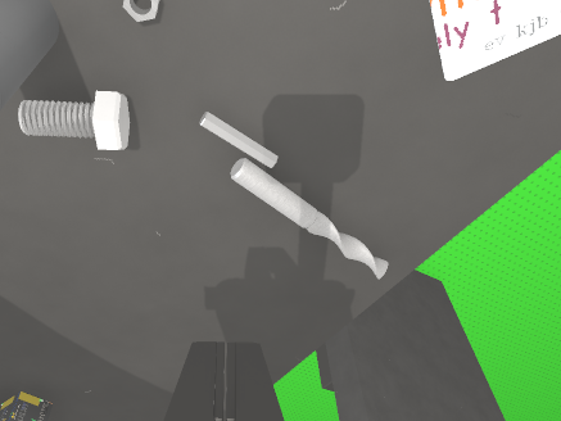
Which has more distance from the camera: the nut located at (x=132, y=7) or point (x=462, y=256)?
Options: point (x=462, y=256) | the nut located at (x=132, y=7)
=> point (x=462, y=256)
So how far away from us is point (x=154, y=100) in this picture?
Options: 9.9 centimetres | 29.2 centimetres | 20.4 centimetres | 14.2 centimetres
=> 20.4 centimetres
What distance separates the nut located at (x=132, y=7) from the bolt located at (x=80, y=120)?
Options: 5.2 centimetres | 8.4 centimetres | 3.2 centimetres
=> 5.2 centimetres
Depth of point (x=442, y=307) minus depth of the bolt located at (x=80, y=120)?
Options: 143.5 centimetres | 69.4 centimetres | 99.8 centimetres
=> 143.5 centimetres
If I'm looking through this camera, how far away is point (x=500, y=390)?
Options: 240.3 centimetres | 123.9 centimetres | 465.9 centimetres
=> 240.3 centimetres
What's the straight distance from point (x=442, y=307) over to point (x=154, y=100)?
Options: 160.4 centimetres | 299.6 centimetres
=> 160.4 centimetres
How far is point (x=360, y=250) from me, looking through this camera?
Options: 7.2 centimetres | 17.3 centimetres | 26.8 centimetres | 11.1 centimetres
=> 26.8 centimetres
